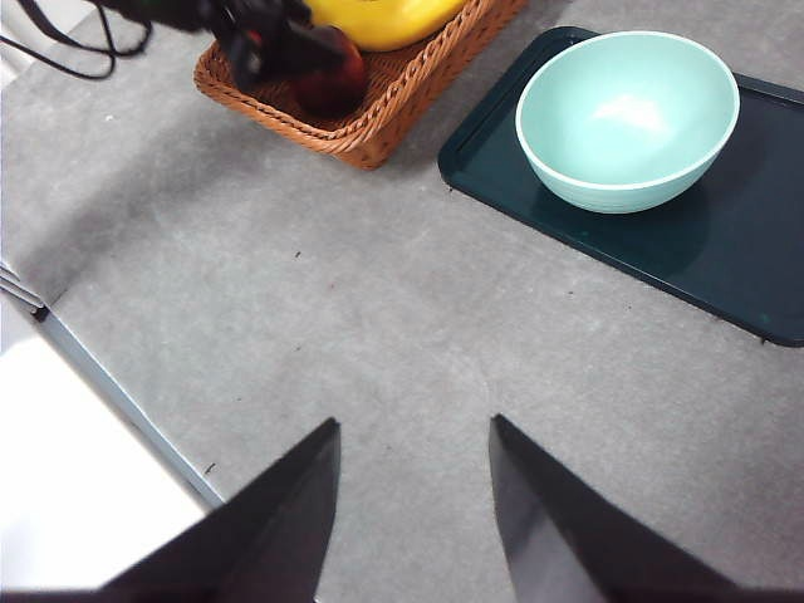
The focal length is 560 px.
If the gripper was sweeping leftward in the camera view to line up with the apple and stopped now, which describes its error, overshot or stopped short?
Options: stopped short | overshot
stopped short
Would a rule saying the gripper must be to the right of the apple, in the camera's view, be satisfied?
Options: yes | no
yes
